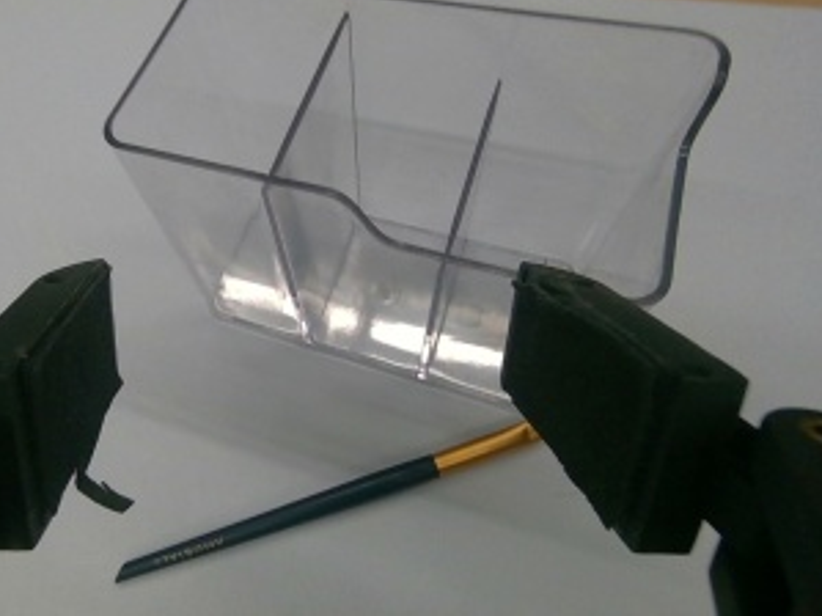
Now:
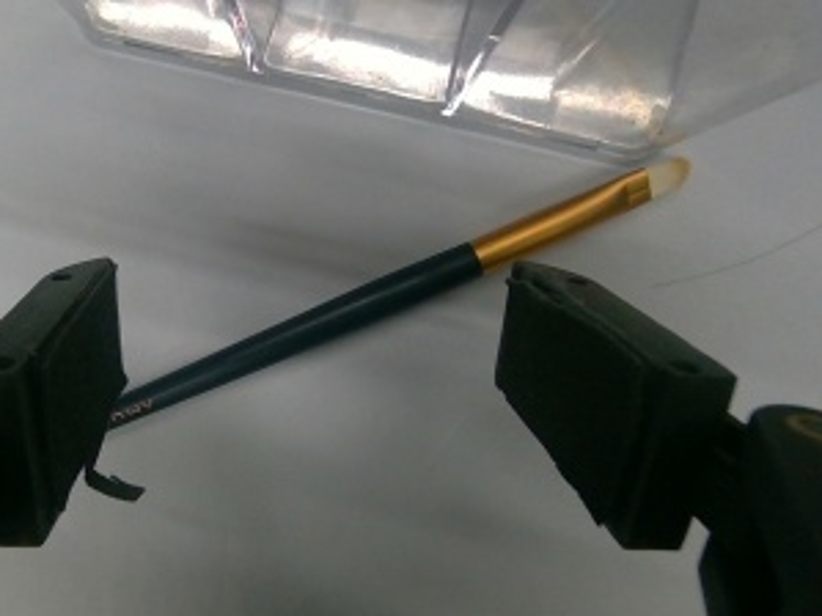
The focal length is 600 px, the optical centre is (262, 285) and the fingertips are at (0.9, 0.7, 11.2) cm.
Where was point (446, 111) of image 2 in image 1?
[420, 375]
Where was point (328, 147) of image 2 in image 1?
[350, 390]
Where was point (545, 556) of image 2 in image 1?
out of view
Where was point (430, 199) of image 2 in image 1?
[410, 427]
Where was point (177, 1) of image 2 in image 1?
[265, 291]
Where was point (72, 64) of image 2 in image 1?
[200, 327]
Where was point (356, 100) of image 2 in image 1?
[368, 364]
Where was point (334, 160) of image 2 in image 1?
[352, 398]
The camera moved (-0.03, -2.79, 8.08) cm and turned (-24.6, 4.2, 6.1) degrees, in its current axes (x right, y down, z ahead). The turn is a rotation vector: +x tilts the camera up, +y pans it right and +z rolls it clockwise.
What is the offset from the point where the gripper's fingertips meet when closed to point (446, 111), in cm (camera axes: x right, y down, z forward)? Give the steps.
In image 1: (420, 375)
Lens distortion: small
Without the rotation = (420, 375) rotated by (24.6, -4.2, -6.1) degrees = (373, 98)
Shift in x = 373 - 446 = -73 px
Pixels from centre = 373 - 262 = 111 px
Depth = (focal length * move right - pixels from centre * move ahead) / shift = (600 * (-0.03) - 111 * 8.08) / (-73) = (-18 - 896.88) / (-73) = -914.88 / (-73) = 12.5 cm
Right of the camera = (x - centre x) * depth / focal length = (446 - 262) * 12.5 / 600 = 3.8 cm
Down from the camera = (y - centre y) * depth / focal length = (111 - 285) * 12.5 / 600 = -3.6 cm
Offset = (right, down, depth) - fingertips = (3.8, -3.6, 12.5) - (0.9, 0.7, 11.2) = (2.9, -4.3, 1.3) cm
Between the fingers? no
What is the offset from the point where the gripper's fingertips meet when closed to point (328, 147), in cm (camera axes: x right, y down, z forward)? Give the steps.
In image 1: (350, 390)
Lens distortion: small
Without the rotation = (350, 390) rotated by (24.6, -4.2, -6.1) degrees = (303, 121)
Shift in y = 121 - 147 = -26 px
Pixels from centre = 121 - 285 = -164 px
Depth = (focal length * move down - pixels from centre * move ahead) / shift = (600 * (-2.79) - (-164) * 8.08) / (-26) = (-1674 - (-1325.12)) / (-26) = -348.88 / (-26) = 13.4 cm
Right of the camera = (x - centre x) * depth / focal length = (328 - 262) * 13.4 / 600 = 1.5 cm
Down from the camera = (y - centre y) * depth / focal length = (147 - 285) * 13.4 / 600 = -3.1 cm
Offset = (right, down, depth) - fingertips = (1.5, -3.1, 13.4) - (0.9, 0.7, 11.2) = (0.6, -3.8, 2.2) cm
Between the fingers? no
